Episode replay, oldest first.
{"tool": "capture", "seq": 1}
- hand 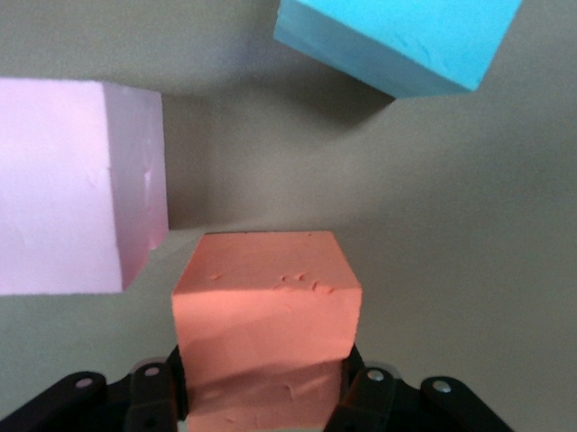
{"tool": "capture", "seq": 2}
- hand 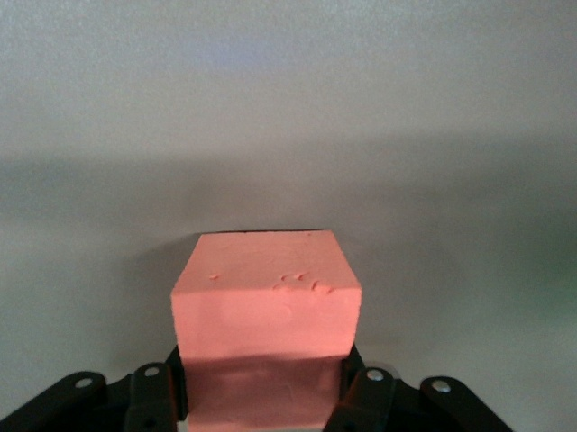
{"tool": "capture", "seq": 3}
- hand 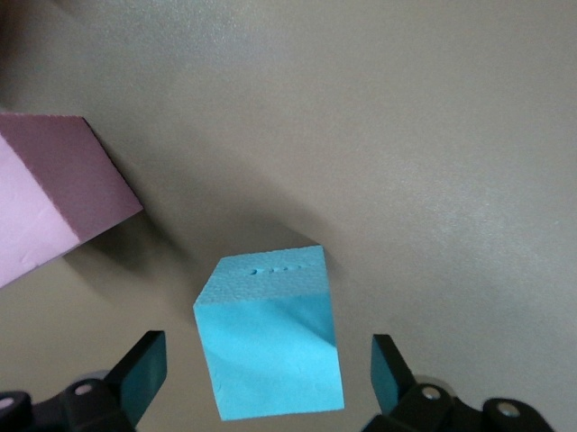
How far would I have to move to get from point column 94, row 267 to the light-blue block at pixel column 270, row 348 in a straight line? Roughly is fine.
Estimated: 126 mm.

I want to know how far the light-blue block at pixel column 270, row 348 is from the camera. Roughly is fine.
Roughly 152 mm.

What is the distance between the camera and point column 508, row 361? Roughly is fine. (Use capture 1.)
That's 205 mm.

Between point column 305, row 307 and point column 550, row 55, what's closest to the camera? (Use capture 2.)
Closer: point column 305, row 307

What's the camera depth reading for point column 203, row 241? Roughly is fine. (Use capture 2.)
Roughly 152 mm from the viewpoint.

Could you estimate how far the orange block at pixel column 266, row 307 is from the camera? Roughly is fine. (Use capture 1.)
It's 115 mm away.

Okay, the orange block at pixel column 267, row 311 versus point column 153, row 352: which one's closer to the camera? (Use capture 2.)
I'd say the orange block at pixel column 267, row 311.

